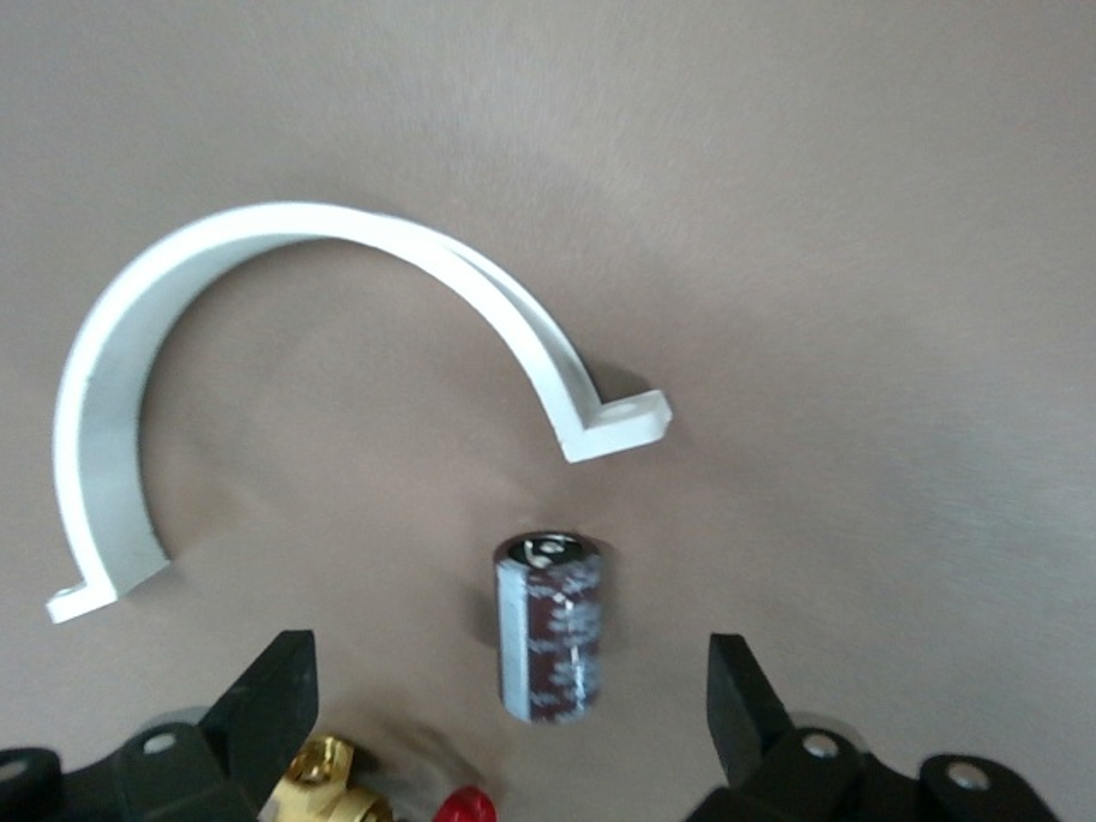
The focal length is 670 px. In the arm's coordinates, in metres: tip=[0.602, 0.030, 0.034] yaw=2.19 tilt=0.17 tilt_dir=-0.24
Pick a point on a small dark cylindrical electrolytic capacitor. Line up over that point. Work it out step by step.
Small dark cylindrical electrolytic capacitor: pixel (550, 627)
Where the gripper would land: (522, 636)
Offset right in the image: about 0.008 m
Offset up in the image: about 0.003 m
Image right, in the arm's axes = (cos(yaw), sin(yaw)) = (cos(2.19), sin(2.19)) = (-0.580, 0.814)
Image up, in the arm's axes = (-sin(yaw), cos(yaw)) = (-0.814, -0.580)
Move = offset right * image right + offset up * image up = 0.008 * (-0.580, 0.814) + 0.003 * (-0.814, -0.580) = (-0.007, 0.005) m
Target = tip + move = (0.602, 0.030) + (-0.007, 0.005) = (0.595, 0.035) m
Distance to move = sqrt((-0.007)^2 + 0.005^2) = 0.009 m
Already lined up (within 0.02 m)? 0.009 < 0.02, so yes
